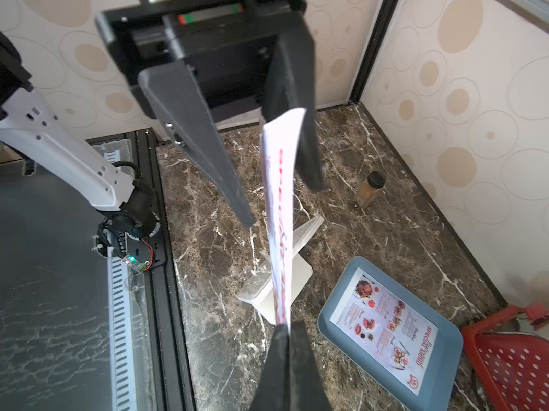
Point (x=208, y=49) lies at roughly 0.108 m from the camera.
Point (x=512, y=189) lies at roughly 0.488 m from the camera.
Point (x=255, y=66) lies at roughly 0.132 m from the camera.
